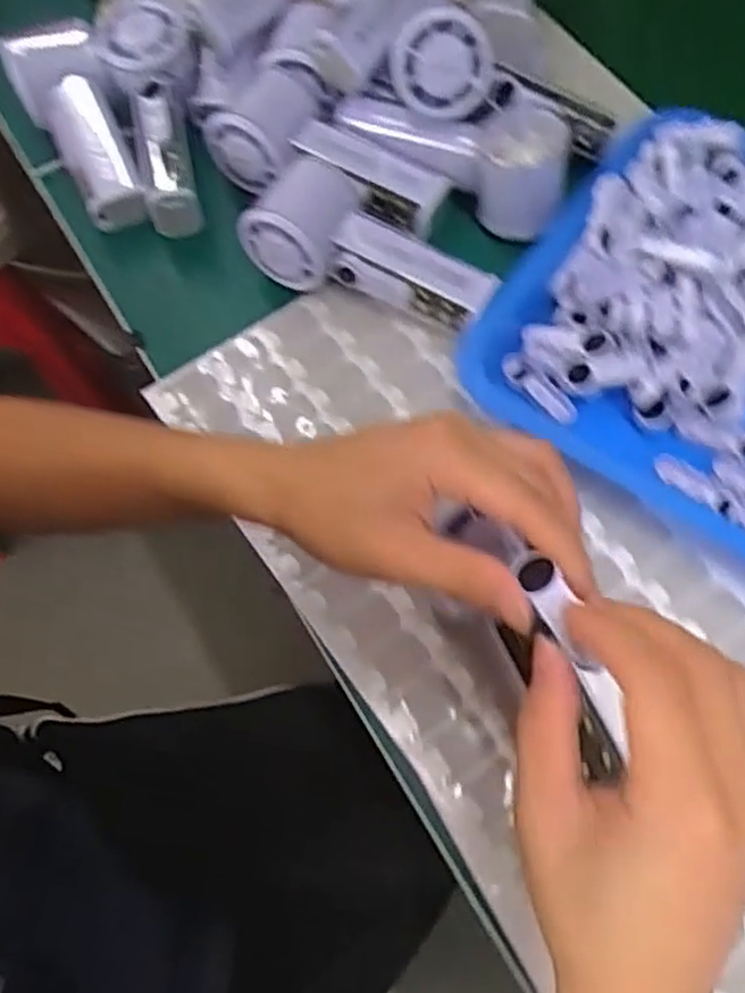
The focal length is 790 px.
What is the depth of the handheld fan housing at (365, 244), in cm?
48.6
